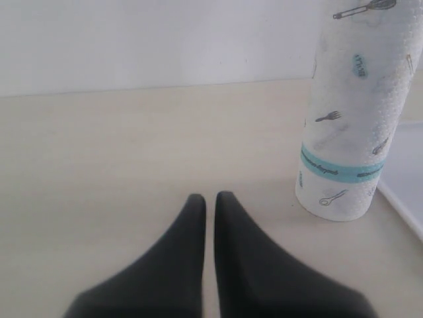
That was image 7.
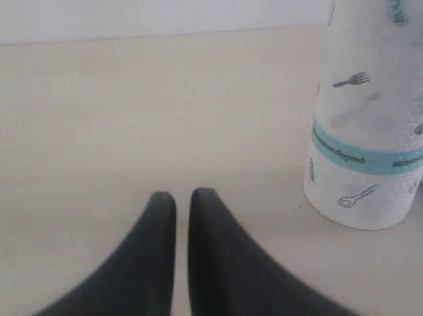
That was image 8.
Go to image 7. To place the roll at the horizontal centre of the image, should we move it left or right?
Left
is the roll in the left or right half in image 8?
Right
